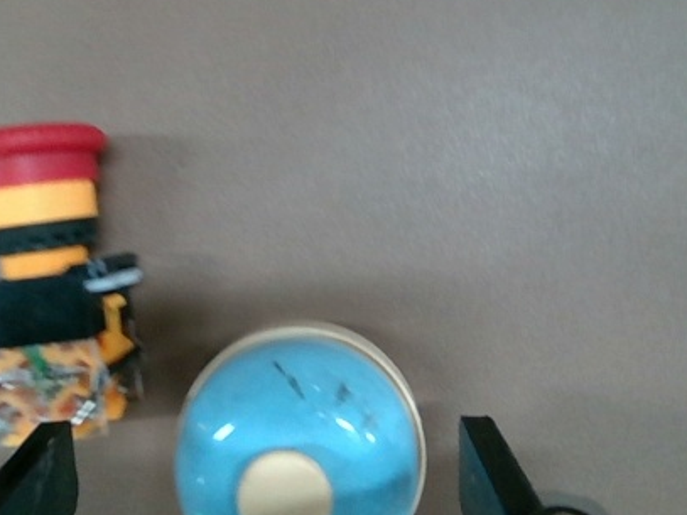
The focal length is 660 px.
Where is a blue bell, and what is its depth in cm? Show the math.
Position in the image: (299, 466)
Opposite edges: (176, 458), (424, 458)
Apparent size = 424 - 176 = 248 px
Physical size ≈ 5.9 cm
Depth = focal length * physical size / apparent size = 660 * 5.9 / 248 = 15.7 cm
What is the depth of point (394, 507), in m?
0.147
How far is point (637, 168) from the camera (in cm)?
17.5
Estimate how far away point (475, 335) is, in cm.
17.6
